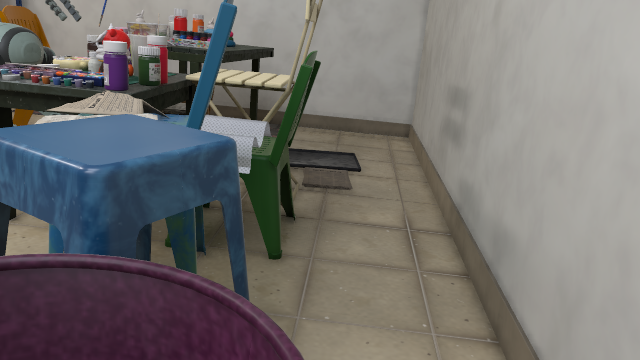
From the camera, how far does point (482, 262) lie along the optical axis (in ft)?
4.08

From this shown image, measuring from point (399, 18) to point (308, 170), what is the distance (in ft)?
4.35

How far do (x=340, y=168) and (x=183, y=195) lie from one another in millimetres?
1616

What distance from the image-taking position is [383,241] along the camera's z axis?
153.5 cm

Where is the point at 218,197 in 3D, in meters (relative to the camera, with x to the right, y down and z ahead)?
(-0.155, 0.027, 0.747)

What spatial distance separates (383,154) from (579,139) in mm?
1859

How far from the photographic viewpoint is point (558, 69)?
0.92 metres

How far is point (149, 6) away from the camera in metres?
3.07

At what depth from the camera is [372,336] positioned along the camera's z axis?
3.433 feet

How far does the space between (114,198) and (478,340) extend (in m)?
0.83

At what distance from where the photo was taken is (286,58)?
10.137ft

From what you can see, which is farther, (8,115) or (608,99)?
(8,115)

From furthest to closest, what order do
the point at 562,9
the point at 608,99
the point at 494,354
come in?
the point at 494,354
the point at 562,9
the point at 608,99

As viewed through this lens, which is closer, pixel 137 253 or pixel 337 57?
pixel 137 253

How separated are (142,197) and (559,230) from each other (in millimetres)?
682

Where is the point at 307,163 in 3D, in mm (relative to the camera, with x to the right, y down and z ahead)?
(-60, -79, 2330)

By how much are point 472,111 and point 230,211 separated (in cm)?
104.3

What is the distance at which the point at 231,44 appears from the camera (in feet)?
7.66

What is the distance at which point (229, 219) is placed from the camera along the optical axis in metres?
0.78

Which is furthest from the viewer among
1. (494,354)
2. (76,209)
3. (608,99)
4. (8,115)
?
(8,115)

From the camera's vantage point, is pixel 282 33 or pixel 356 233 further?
pixel 282 33

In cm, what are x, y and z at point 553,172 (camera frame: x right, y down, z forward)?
(42.8, -1.4, 89.7)

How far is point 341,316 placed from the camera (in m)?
1.11
